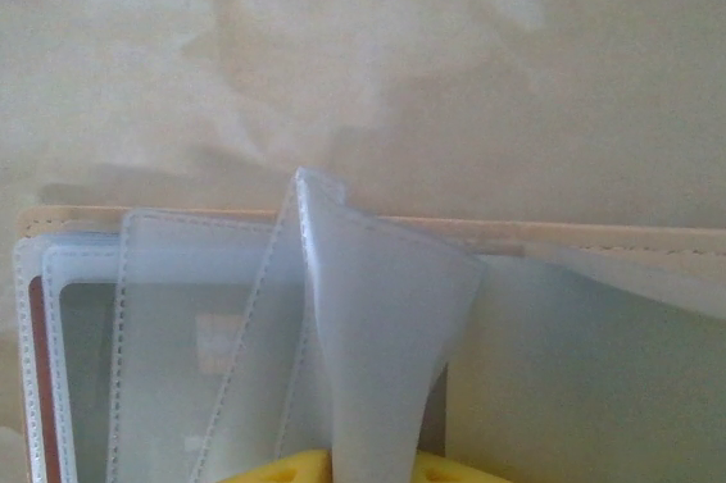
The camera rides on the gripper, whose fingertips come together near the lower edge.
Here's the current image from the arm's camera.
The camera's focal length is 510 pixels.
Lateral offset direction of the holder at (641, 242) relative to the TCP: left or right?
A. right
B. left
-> A
